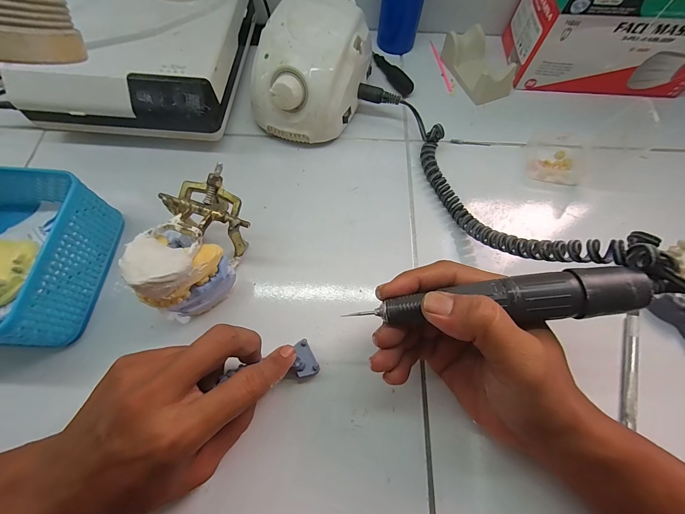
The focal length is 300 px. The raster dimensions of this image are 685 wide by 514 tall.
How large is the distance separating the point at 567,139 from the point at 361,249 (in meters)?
0.263

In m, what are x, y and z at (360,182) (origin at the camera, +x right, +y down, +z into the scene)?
(0.019, -0.079, 0.320)

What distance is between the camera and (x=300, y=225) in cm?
29.8

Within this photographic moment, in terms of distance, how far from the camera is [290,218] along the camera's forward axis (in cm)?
30.1

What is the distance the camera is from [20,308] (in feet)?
0.659

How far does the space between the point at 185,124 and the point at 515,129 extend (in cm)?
35.3

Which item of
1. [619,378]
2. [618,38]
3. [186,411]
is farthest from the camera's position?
[618,38]

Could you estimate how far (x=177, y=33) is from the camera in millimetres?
302

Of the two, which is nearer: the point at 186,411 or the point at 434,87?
the point at 186,411

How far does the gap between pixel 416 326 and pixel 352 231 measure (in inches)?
4.75

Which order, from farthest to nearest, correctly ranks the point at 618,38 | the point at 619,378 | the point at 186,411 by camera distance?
the point at 618,38, the point at 619,378, the point at 186,411

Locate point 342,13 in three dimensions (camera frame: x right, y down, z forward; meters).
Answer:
(0.000, -0.237, 0.296)

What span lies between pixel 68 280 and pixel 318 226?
206 mm

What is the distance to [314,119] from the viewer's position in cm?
30.3

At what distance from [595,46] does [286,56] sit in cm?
31.9

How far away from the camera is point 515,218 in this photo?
30.5 cm

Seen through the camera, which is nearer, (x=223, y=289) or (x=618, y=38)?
(x=223, y=289)

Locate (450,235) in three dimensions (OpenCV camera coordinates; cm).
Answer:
(10.5, -2.1, 29.7)

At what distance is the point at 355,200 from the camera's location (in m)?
0.312

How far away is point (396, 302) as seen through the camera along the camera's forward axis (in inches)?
7.61

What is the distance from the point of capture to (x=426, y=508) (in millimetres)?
215

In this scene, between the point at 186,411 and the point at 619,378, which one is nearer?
the point at 186,411

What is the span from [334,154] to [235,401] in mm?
257
